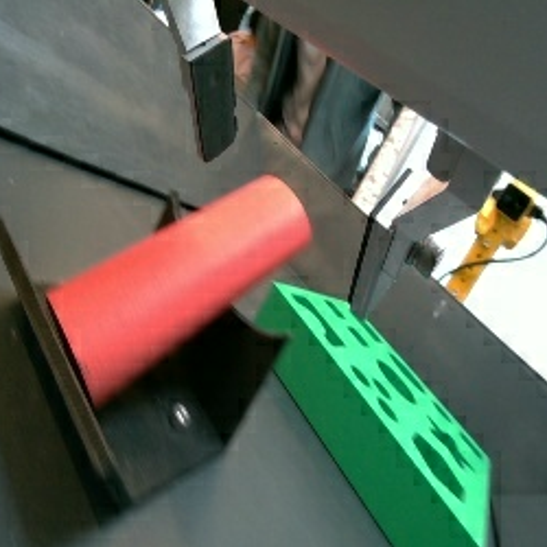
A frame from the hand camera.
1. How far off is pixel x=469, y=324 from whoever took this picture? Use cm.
54.3
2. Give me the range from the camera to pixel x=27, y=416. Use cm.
15.2
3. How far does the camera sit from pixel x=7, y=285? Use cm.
19.6
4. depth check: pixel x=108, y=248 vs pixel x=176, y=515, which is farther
pixel x=108, y=248
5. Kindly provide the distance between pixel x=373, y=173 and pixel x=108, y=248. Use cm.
51.7
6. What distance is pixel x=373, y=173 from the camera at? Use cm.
66.4
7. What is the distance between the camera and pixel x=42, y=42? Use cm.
33.8
